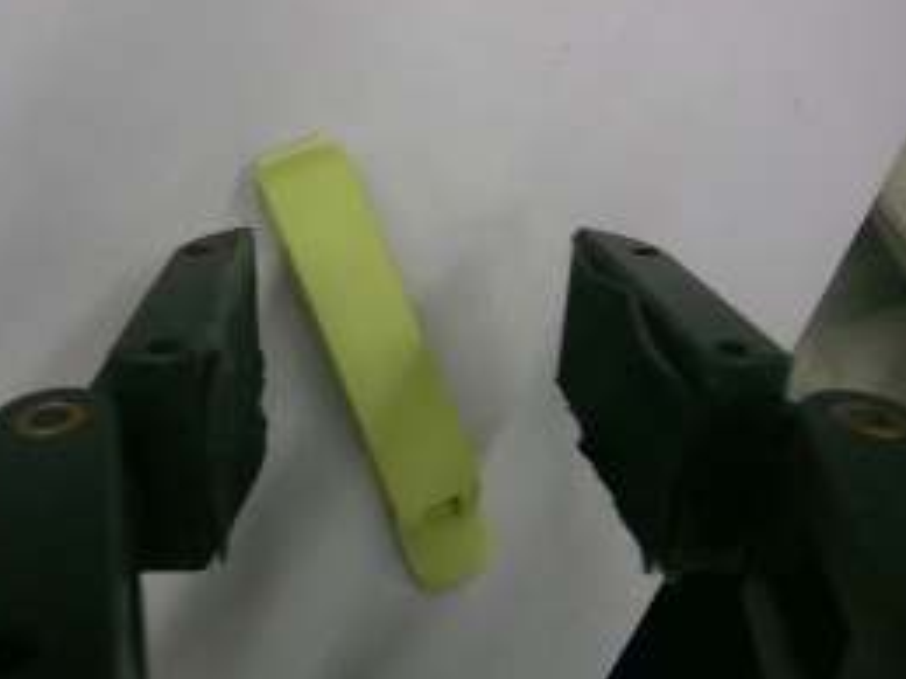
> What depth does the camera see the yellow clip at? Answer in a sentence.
It's about 0.11 m away.
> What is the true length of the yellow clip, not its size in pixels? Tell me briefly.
Roughly 0.07 m.
